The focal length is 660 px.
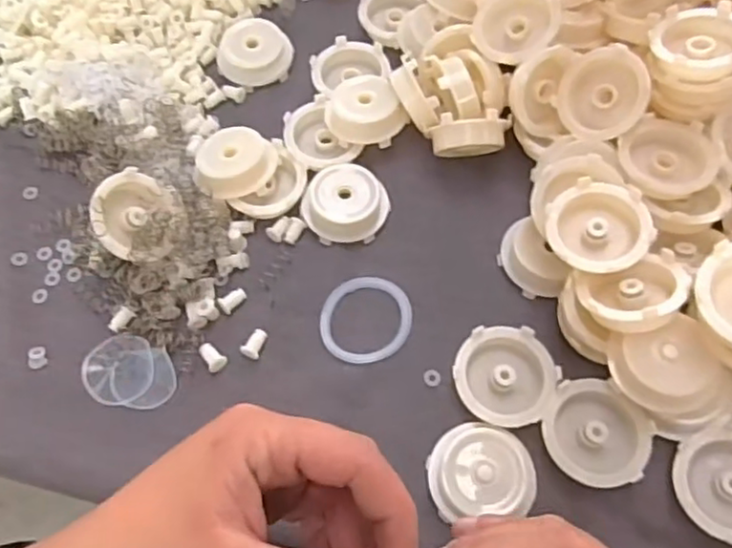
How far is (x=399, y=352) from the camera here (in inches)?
15.07

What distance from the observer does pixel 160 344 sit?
379 millimetres

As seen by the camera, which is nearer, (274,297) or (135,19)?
(274,297)

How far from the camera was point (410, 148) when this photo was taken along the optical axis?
440mm

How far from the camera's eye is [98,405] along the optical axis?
37.5 cm

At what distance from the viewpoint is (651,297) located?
0.348 metres

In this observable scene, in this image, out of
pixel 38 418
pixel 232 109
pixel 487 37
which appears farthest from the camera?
pixel 232 109

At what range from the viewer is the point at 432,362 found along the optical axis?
0.380 m

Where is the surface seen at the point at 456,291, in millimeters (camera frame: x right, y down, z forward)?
(55, 11, 402)

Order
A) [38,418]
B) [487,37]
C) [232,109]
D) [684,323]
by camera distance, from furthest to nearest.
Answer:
[232,109] > [487,37] > [38,418] > [684,323]

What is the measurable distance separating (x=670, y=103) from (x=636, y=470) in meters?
0.209

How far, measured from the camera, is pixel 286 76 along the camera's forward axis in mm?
477

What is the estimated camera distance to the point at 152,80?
0.455 meters

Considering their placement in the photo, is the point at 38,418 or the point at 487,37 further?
the point at 487,37

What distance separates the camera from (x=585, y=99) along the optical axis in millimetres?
405

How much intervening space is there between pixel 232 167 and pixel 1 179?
165 mm

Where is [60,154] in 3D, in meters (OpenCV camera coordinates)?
(-0.204, -0.080, 0.437)

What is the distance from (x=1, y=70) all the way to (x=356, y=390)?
1.164 feet

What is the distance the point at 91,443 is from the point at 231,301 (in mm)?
109

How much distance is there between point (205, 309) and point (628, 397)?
0.238 m

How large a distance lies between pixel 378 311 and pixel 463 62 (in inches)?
6.53

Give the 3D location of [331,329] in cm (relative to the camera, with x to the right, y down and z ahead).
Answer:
(-2.0, 3.3, 38.9)

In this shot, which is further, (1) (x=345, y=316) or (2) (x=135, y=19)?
(2) (x=135, y=19)
